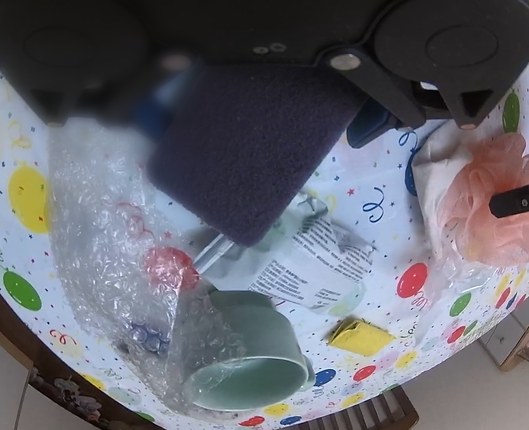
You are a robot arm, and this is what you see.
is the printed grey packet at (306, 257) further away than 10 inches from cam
no
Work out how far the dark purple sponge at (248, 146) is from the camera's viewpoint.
The dark purple sponge at (248, 146) appears at a camera distance of 4.5 inches.
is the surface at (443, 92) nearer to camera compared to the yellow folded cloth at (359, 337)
yes
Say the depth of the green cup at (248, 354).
The distance from the camera to the green cup at (248, 354) is 6.0 inches.
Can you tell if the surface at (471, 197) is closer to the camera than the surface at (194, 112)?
no
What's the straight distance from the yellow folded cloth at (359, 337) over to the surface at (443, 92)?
The yellow folded cloth at (359, 337) and the surface at (443, 92) are 10.8 inches apart.
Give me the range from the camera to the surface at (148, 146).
The distance from the camera to the surface at (148, 146) comes out to 6.1 inches.
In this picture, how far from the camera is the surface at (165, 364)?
From the lens, the surface at (165, 364) is about 6.3 inches away.
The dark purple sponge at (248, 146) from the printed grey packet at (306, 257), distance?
The segment joining the dark purple sponge at (248, 146) and the printed grey packet at (306, 257) has a length of 3.0 inches.
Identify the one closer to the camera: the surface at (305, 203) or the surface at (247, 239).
In this photo, of the surface at (305, 203) and the surface at (247, 239), the one closer to the camera is the surface at (247, 239).
